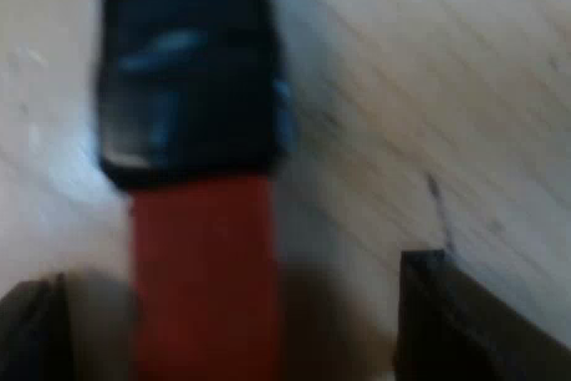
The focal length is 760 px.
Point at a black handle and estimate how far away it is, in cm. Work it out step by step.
Position in the image: (192, 92)
Endpoints: (104, 16), (269, 8)
Size in pixels = sqrt((269 - 104)^2 + (16 - 8)^2) = 165 px
Real size ≈ 2.1 cm
Distance = focal length * real size / size in pixels = 760 * 2.1 / 165 = 9.7 cm
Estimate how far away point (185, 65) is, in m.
0.097
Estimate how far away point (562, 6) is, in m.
0.125
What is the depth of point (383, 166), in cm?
12.5
